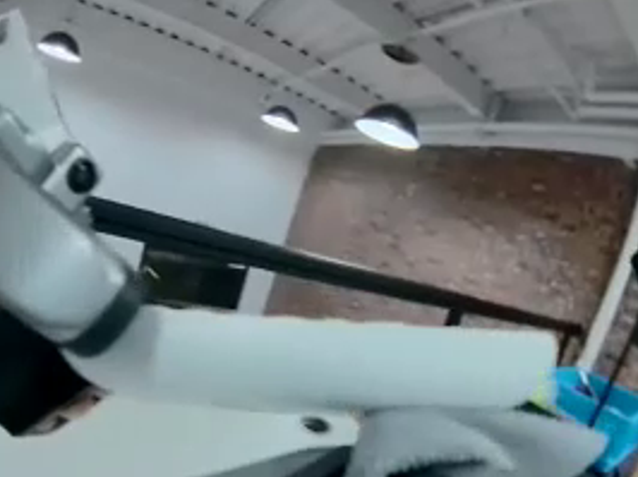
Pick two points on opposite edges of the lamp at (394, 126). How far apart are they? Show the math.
Real span: about 42.6 cm
Endpoints: (366, 115), (419, 137)
Apparent span = sqrt((419 - 366)^2 + (137 - 115)^2) = 57 px
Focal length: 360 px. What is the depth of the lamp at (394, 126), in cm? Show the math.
Depth = focal length * real span / apparent span = 360 * 42.6 / 57 = 269.1 cm
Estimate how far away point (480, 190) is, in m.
3.442
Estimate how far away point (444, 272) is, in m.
3.594
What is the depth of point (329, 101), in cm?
547.7
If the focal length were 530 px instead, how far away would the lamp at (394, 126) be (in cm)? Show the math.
Depth = focal length * real span / apparent span = 530 * 42.6 / 57 = 396.1 cm
